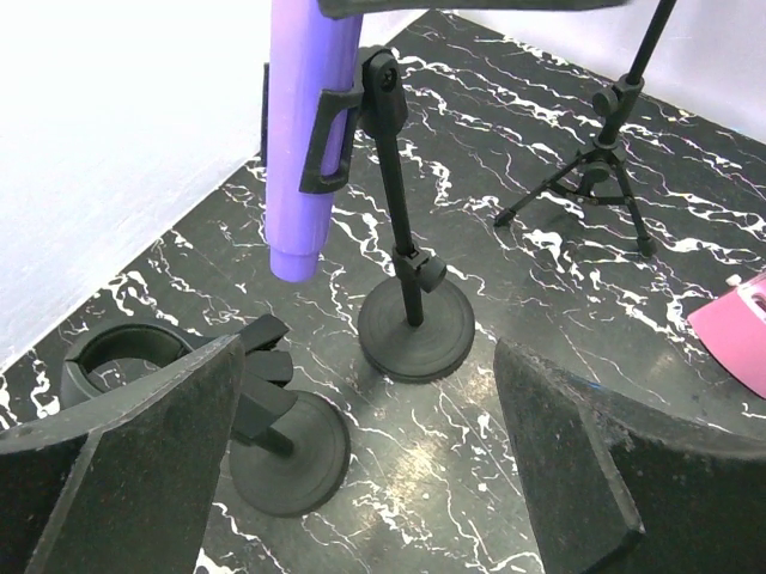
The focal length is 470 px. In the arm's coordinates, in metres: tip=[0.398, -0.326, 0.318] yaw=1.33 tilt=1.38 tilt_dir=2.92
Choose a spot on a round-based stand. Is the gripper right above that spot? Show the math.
Round-based stand: at (424, 353)
Going straight down, the gripper lands at: (401, 477)
Offset right in the image ~ 0.024 m
Offset up in the image ~ 0.107 m
Image right, in the arm's axes = (cos(yaw), sin(yaw)) = (cos(1.33), sin(1.33)) = (0.238, 0.971)
Image up, in the arm's axes = (-sin(yaw), cos(yaw)) = (-0.971, 0.238)
Move = offset right * image right + offset up * image up = 0.024 * (0.238, 0.971) + 0.107 * (-0.971, 0.238) = (-0.098, 0.049) m
Target = tip + move = (0.398, -0.326) + (-0.098, 0.049) = (0.300, -0.277) m
Distance to move = sqrt((-0.098)**2 + 0.049**2) = 0.110 m
Lined up (within 0.02 m)? 0.110 >= 0.02, so no
